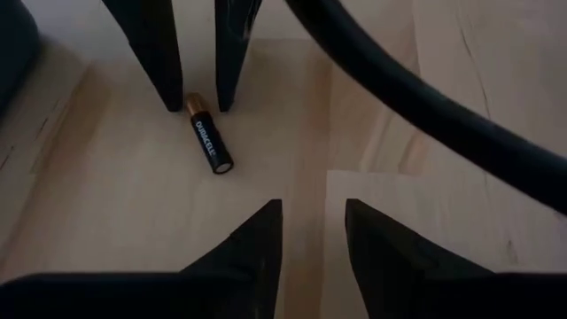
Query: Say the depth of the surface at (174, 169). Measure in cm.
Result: 13.3 cm.
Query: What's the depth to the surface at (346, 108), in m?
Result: 0.141 m.
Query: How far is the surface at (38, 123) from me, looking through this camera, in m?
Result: 0.150 m.
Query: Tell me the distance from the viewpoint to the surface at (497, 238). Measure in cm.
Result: 11.1 cm.
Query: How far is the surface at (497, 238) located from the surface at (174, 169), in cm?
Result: 13.9 cm.
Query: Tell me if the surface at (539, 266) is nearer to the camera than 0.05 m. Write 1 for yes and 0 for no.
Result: 0
